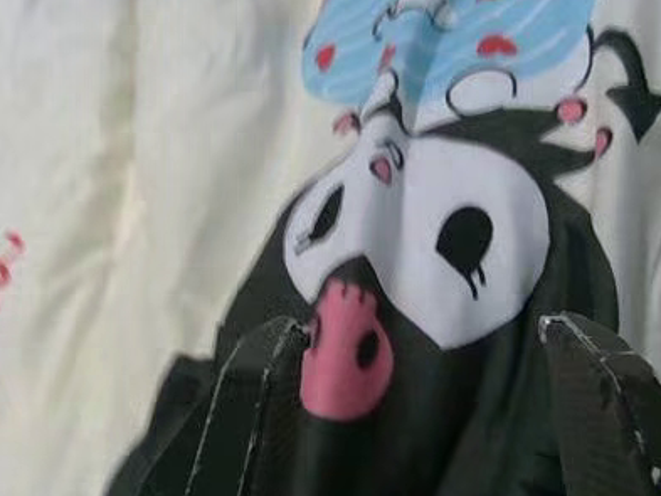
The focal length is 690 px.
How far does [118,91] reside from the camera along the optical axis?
1.115 ft

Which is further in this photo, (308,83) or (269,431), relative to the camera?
(308,83)

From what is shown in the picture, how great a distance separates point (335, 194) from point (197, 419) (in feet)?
0.564

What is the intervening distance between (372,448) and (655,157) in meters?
0.134

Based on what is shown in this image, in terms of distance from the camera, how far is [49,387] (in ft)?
0.873

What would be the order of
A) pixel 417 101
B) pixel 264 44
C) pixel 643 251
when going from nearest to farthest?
pixel 643 251 → pixel 417 101 → pixel 264 44

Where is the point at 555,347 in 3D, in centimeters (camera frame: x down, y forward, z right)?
(1.6, 10.9, 3.6)

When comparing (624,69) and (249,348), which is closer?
(249,348)

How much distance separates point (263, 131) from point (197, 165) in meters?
0.031

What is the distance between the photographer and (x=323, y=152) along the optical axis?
263 millimetres

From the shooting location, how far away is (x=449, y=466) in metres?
0.213

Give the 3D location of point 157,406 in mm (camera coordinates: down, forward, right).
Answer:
(54, 237, -58)

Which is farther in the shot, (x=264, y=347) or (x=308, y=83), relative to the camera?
(x=308, y=83)

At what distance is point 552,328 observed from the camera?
0.111 metres

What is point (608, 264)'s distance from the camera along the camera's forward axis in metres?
0.213

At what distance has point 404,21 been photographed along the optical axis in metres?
0.282

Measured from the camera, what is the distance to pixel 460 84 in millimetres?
257

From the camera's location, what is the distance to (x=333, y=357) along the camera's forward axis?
21.2 centimetres

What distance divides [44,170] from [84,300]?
8.5 cm

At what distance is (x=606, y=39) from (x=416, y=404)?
147mm

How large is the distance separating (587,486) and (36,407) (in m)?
0.228

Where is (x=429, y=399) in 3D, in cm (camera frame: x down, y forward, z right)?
(4.8, 21.5, 3.1)

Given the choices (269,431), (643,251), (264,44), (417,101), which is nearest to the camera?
(269,431)
